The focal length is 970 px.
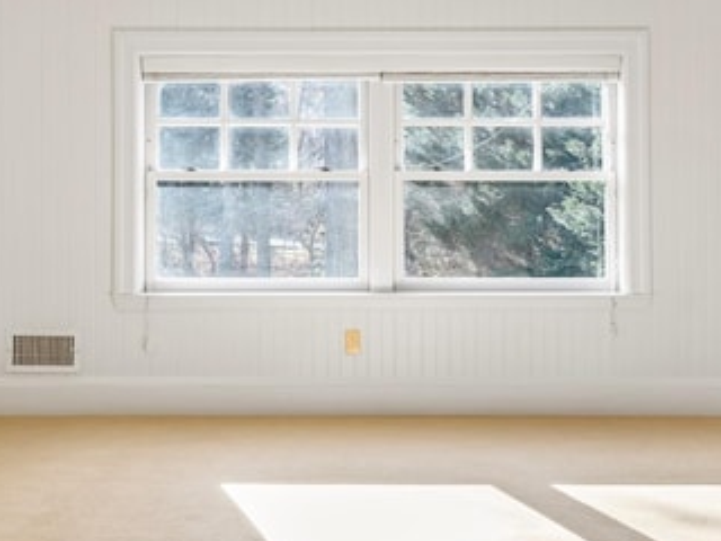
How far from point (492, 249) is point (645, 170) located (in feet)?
2.80

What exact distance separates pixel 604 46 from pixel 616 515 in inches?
93.1

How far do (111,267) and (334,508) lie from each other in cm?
197

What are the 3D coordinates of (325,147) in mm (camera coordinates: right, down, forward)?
(-176, -626, 4892)

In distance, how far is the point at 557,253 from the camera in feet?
16.1

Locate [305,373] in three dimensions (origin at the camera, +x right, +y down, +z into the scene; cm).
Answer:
(-27, 50, 484)

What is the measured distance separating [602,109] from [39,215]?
2.86 metres

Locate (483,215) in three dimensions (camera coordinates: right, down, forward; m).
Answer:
(0.63, -0.28, 4.91)

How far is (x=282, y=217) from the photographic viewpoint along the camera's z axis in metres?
4.94

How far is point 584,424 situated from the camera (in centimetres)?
461

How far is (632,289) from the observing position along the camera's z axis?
4.78 metres

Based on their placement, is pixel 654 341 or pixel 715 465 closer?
pixel 715 465

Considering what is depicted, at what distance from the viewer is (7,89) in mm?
4758

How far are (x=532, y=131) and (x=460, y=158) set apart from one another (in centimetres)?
39

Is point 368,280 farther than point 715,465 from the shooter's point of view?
Yes

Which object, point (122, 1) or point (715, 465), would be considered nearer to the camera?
point (715, 465)

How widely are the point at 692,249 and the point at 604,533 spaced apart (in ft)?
6.53

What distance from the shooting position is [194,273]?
4977 mm

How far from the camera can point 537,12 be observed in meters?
4.68

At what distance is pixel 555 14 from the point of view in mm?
4679

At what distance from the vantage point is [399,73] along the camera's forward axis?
4748 millimetres
